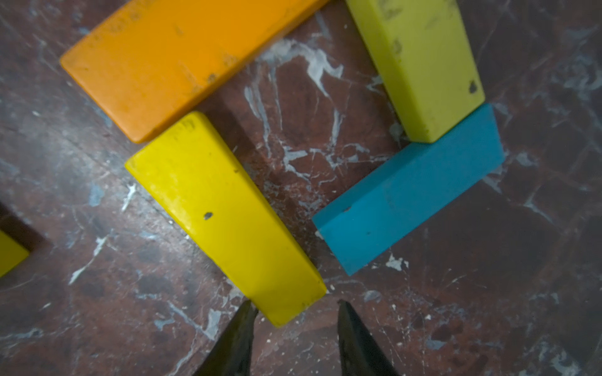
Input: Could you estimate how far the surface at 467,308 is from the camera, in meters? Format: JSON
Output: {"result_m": 0.144}
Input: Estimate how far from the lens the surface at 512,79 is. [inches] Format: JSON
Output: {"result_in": 4.2}
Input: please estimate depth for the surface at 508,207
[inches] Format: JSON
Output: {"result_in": 5.0}
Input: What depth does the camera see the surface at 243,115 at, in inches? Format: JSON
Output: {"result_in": 3.4}
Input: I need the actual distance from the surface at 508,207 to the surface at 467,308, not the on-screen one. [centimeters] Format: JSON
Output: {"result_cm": 6.8}
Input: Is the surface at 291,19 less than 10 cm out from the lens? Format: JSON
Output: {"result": true}
